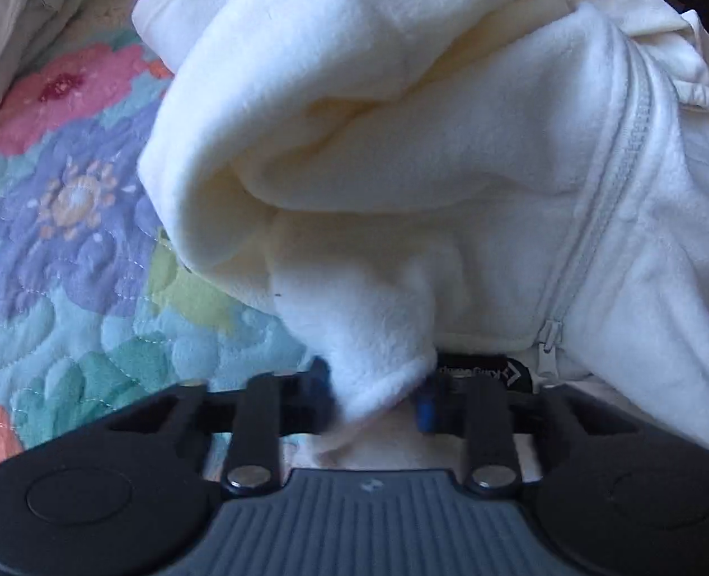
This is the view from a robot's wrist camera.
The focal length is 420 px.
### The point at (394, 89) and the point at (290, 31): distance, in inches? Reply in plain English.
The distance is about 1.4 inches.

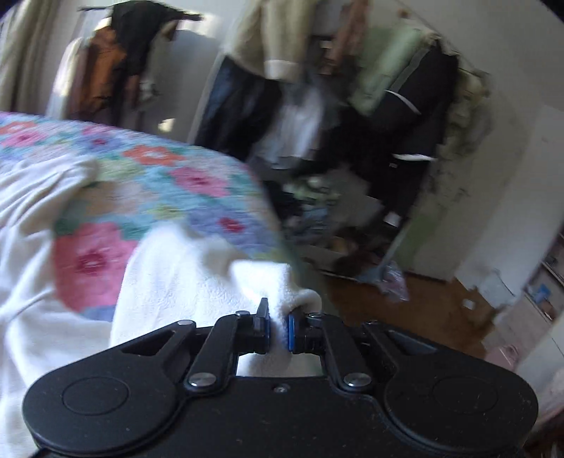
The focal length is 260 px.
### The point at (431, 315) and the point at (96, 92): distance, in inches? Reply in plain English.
The distance is about 104.8 inches.

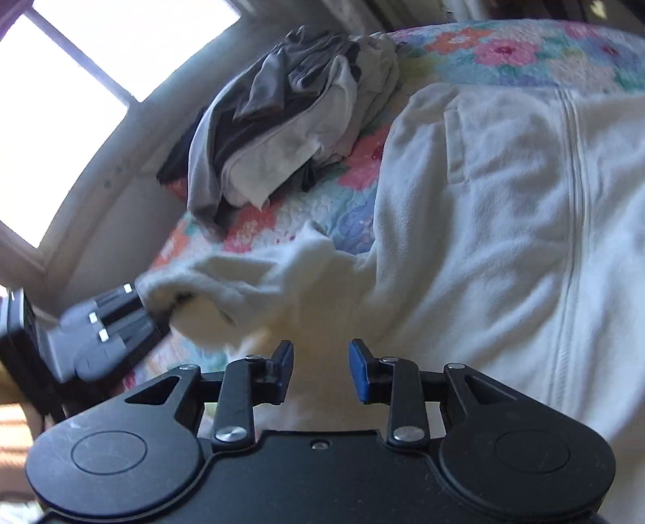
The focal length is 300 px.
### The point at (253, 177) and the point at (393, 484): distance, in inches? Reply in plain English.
The distance is about 20.6 inches.

